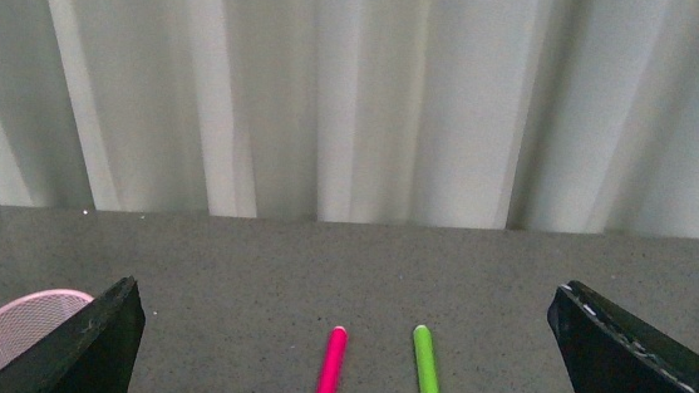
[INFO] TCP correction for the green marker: 10.4 centimetres right, 27.9 centimetres down.
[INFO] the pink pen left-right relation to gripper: Right.
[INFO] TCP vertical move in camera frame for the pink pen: Down.
